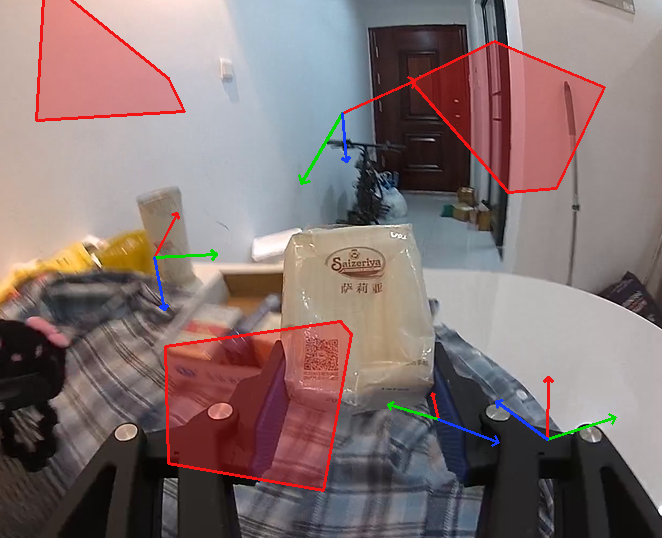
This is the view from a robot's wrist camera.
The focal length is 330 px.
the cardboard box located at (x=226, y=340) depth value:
308 millimetres
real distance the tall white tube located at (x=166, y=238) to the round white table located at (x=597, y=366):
643 millimetres
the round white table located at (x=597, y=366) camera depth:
269 millimetres
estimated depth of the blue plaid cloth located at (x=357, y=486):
199 millimetres
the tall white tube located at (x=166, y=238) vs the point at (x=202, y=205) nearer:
the tall white tube located at (x=166, y=238)
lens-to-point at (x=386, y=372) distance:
103 millimetres
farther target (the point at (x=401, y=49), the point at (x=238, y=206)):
the point at (x=401, y=49)
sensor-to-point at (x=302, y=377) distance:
107 millimetres
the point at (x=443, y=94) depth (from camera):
3348 millimetres
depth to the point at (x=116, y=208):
826 millimetres
